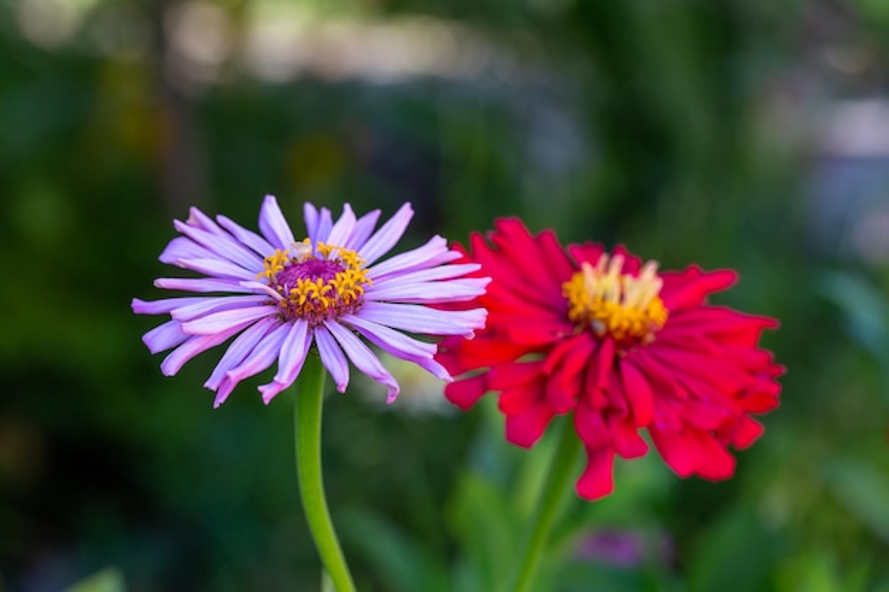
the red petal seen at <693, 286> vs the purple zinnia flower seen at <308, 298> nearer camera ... purple zinnia flower
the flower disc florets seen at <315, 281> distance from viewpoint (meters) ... 0.247
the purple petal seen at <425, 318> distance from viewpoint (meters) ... 0.242
